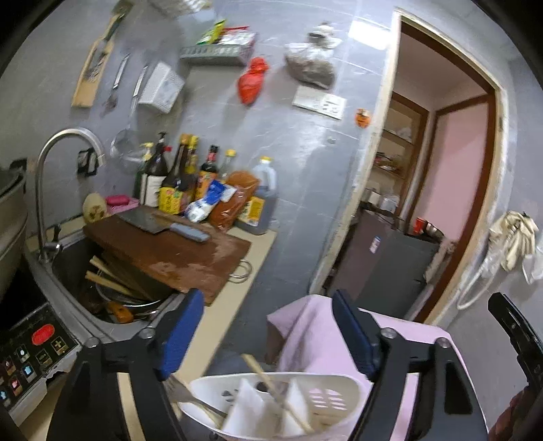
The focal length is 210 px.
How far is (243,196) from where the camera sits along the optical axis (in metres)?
0.624

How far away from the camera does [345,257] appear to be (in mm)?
1546

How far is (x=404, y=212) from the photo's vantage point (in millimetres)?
1701

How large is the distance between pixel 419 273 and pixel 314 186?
3.269 ft

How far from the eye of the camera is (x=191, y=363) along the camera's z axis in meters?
0.223

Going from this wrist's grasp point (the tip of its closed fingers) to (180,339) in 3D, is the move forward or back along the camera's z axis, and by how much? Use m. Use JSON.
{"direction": "back", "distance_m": 0.053}

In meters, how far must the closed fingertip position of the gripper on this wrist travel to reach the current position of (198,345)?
0.199

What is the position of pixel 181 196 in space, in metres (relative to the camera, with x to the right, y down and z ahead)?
(-0.263, -0.119, 0.590)

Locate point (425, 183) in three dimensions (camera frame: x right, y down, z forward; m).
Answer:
(1.422, -0.476, 1.453)

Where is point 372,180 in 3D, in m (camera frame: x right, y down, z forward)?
(1.053, -0.556, 1.865)

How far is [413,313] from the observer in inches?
43.32

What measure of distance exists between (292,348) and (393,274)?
1025 millimetres

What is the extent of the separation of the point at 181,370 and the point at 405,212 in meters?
2.099

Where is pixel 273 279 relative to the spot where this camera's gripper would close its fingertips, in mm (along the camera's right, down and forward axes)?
(22, 139, 702)

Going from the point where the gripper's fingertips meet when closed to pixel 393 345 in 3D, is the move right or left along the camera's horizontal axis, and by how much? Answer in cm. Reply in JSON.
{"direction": "right", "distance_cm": 4.8}

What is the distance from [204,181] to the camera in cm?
69.0

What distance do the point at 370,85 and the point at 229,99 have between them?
52.4cm

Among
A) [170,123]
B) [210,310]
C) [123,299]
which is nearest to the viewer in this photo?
[210,310]

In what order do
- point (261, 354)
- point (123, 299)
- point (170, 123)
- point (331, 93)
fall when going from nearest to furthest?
1. point (123, 299)
2. point (331, 93)
3. point (170, 123)
4. point (261, 354)

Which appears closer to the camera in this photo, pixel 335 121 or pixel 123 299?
pixel 123 299

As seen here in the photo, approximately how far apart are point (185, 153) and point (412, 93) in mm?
2204

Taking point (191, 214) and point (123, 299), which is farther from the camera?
point (191, 214)

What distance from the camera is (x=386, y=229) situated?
1.080 m

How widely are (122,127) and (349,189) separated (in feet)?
2.576

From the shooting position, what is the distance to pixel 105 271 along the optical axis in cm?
38.3

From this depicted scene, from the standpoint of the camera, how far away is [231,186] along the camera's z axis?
25.36 inches

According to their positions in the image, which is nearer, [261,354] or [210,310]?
[210,310]
